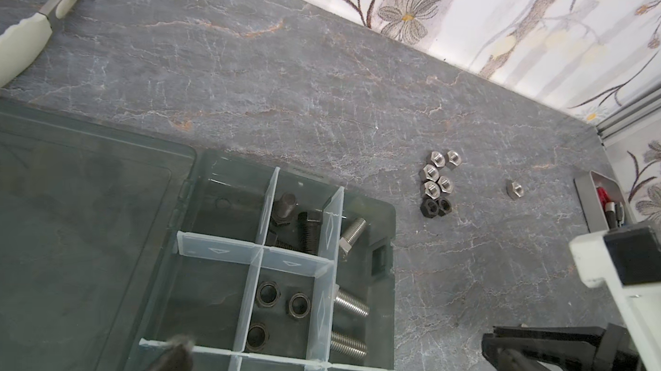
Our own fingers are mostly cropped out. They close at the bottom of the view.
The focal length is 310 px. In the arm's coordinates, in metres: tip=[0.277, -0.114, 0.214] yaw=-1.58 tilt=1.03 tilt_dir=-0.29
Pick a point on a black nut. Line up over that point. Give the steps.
Black nut: pixel (428, 207)
Spot straight below the gripper: (235, 368)
Gap right in the picture ≈ 0.219 m
Gap up in the picture ≈ 0.173 m
Picture right, in the arm's axes = (cos(yaw), sin(yaw)) = (cos(-1.58), sin(-1.58)) = (-0.009, -1.000)
Picture up, in the arm's axes = (-sin(yaw), cos(yaw)) = (1.000, -0.009)
Move = gap right × picture right + gap up × picture up = 0.219 × (-0.009, -1.000) + 0.173 × (1.000, -0.009) = (0.171, -0.221) m
New position = tip + move = (0.277, -0.114) + (0.171, -0.221) = (0.448, -0.335) m
Distance to move = √(0.171² + (-0.221)²) = 0.279 m
Lined up to begin with (within 0.02 m)? 0.279 ≥ 0.02, so no
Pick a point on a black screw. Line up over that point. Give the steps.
Black screw: pixel (312, 217)
Spot straight below the gripper: (235, 368)
Gap right in the picture ≈ 0.053 m
Gap up in the picture ≈ 0.124 m
Picture right, in the arm's axes = (cos(yaw), sin(yaw)) = (cos(-1.58), sin(-1.58)) = (-0.009, -1.000)
Picture up, in the arm's axes = (-sin(yaw), cos(yaw)) = (1.000, -0.009)
Move = gap right × picture right + gap up × picture up = 0.053 × (-0.009, -1.000) + 0.124 × (1.000, -0.009) = (0.124, -0.054) m
New position = tip + move = (0.277, -0.114) + (0.124, -0.054) = (0.401, -0.168) m
Distance to move = √(0.124² + (-0.054)²) = 0.135 m
Lined up to begin with (within 0.02 m)? 0.135 ≥ 0.02, so no
